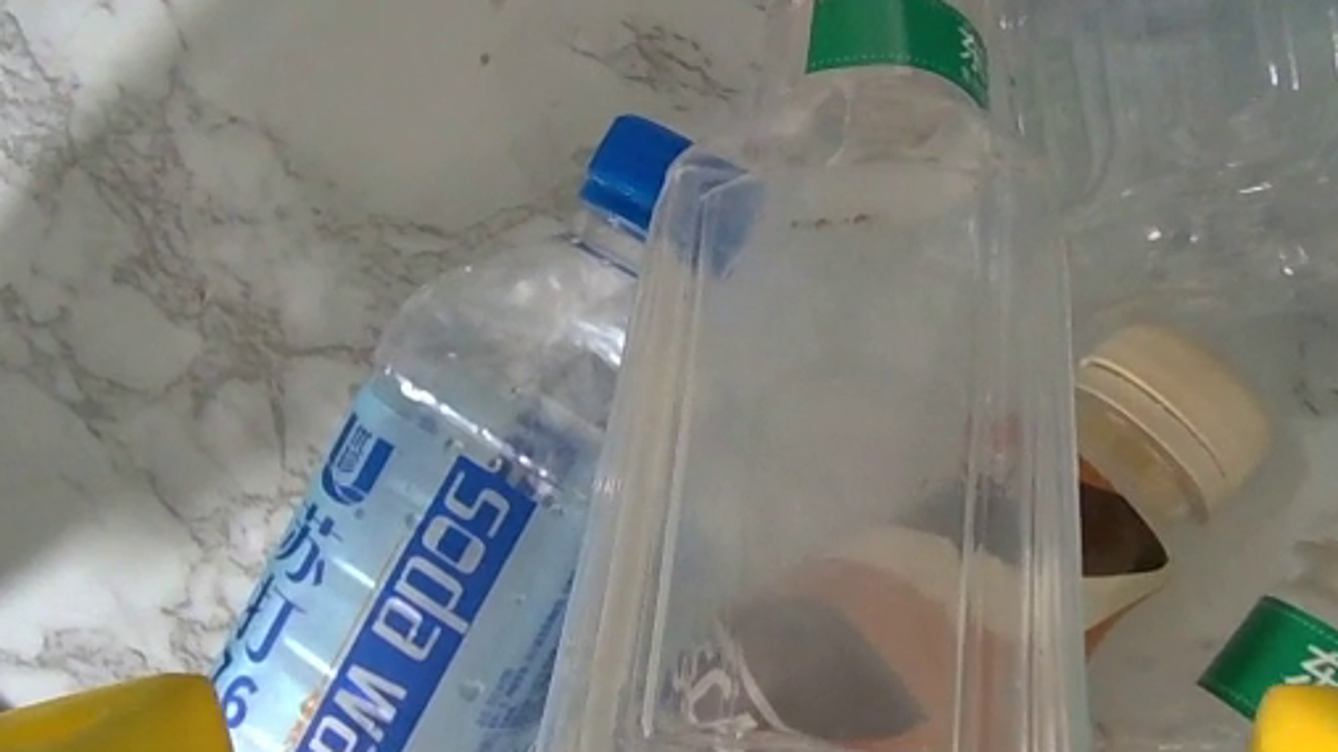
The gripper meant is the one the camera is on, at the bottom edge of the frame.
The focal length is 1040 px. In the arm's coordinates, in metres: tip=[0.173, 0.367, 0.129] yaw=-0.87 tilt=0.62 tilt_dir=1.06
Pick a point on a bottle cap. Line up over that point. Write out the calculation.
Bottle cap: pixel (1151, 381)
Spot straight below the gripper: (775, 704)
Error right in the picture ≈ 0.047 m
Error up in the picture ≈ 0.040 m
Picture right, in the arm's axes = (cos(yaw), sin(yaw)) = (cos(-0.87), sin(-0.87)) = (0.645, -0.764)
Picture up, in the arm's axes = (-sin(yaw), cos(yaw)) = (0.764, 0.645)
Move = error right × picture right + error up × picture up = 0.047 × (0.645, -0.764) + 0.040 × (0.764, 0.645) = (0.061, -0.010) m
Goal = tip + move = (0.173, 0.367) + (0.061, -0.010) = (0.234, 0.357) m
Distance to move = √(0.061² + (-0.010)²) = 0.062 m
Lined up already (within 0.02 m)? 0.062 ≥ 0.02, so no
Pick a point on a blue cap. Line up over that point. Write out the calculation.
Blue cap: pixel (632, 162)
Spot straight below the gripper: (775, 704)
Error right in the picture ≈ -0.037 m
Error up in the picture ≈ 0.078 m
Picture right, in the arm's axes = (cos(yaw), sin(yaw)) = (cos(-0.87), sin(-0.87)) = (0.645, -0.764)
Picture up, in the arm's axes = (-sin(yaw), cos(yaw)) = (0.764, 0.645)
Move = error right × picture right + error up × picture up = -0.037 × (0.645, -0.764) + 0.078 × (0.764, 0.645) = (0.036, 0.079) m
Goal = tip + move = (0.173, 0.367) + (0.036, 0.079) = (0.209, 0.446) m
Distance to move = √(0.036² + 0.079²) = 0.087 m
Lined up already (within 0.02 m)? 0.087 ≥ 0.02, so no
